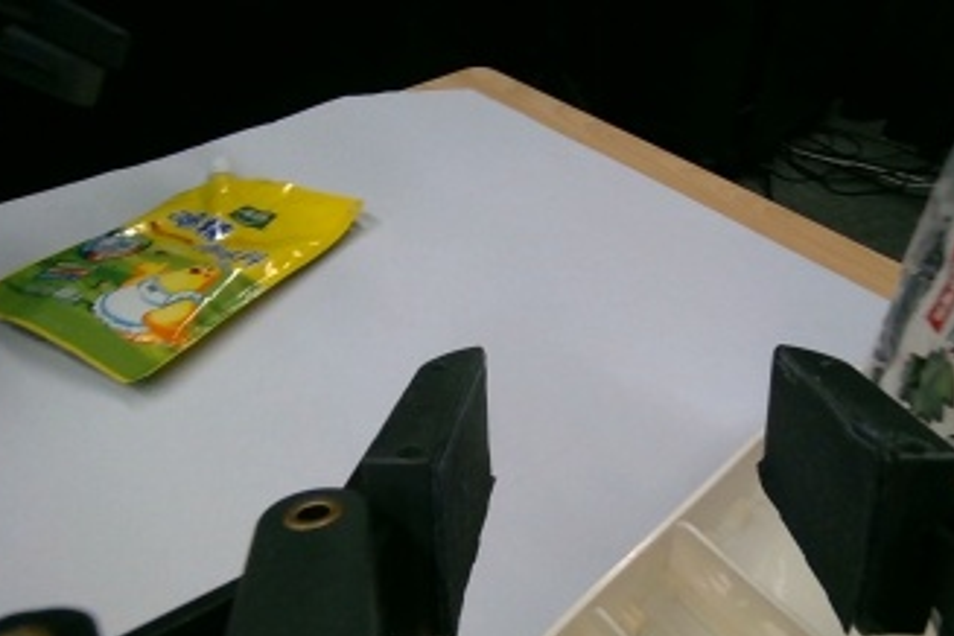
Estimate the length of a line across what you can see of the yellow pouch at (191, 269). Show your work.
Real size ≈ 20.3 cm
Edges: (51, 339), (341, 196)
Size in pixels = sqrt((341 - 51)^2 + (339 - 196)^2) = 323 px
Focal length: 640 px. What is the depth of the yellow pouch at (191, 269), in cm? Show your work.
Distance = focal length * real size / size in pixels = 640 * 20.3 / 323 = 40.2 cm
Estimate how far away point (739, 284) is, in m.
0.438
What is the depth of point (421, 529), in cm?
7.1
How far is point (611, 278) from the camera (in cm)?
44.0
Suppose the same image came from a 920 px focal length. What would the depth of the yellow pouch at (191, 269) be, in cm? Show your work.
Distance = focal length * real size / size in pixels = 920 * 20.3 / 323 = 57.8 cm
